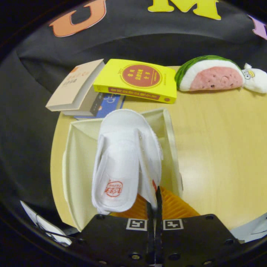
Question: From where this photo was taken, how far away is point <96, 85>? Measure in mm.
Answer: I'd say 331 mm.

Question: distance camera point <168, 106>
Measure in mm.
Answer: Maybe 371 mm.

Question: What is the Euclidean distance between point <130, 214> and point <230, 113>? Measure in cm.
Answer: Best guess: 43.9 cm.

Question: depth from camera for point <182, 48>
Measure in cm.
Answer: The camera is 40.3 cm from point <182, 48>.

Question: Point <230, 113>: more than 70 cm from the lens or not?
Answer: Nope.

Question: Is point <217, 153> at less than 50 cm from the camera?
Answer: Yep.

